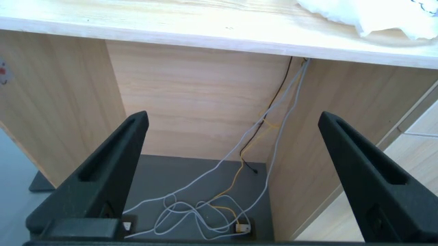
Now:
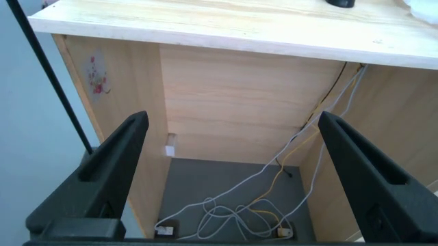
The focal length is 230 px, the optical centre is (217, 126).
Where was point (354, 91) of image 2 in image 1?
[302, 86]
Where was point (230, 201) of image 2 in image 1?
[189, 196]
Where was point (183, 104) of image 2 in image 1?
[139, 100]
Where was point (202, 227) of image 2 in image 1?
[160, 222]
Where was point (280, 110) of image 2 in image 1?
[236, 106]
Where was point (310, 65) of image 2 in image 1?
[257, 60]
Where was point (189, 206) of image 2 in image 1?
[150, 201]
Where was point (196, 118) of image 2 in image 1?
[155, 114]
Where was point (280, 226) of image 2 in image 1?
[237, 221]
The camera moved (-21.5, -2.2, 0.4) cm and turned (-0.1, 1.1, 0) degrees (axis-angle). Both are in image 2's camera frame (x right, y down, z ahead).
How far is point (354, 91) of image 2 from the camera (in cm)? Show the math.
In image 1: (302, 86)
Lens distortion: small
Corrected for the turn = (302, 86) rotated by (0.1, -1.1, 0) degrees = (297, 86)
Shift in x = 297 - 354 = -57 px
Pixels from centre = 297 - 217 = 80 px
Depth = (focal length * move right - pixels from centre * move ahead) / shift = (230 * (-21.5) - 80 * 0.4) / (-57) = (-4945 - 32) / (-57) = -4977 / (-57) = 87.3 cm
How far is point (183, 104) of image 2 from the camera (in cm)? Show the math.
In image 1: (139, 100)
Lens distortion: small
Corrected for the turn = (139, 100) rotated by (0.1, -1.1, 0) degrees = (134, 99)
Shift in x = 134 - 183 = -49 px
Pixels from centre = 134 - 217 = -83 px
Depth = (focal length * move right - pixels from centre * move ahead) / shift = (230 * (-21.5) - (-83) * 0.4) / (-49) = (-4945 - (-33.2)) / (-49) = -4911.8 / (-49) = 100.2 cm
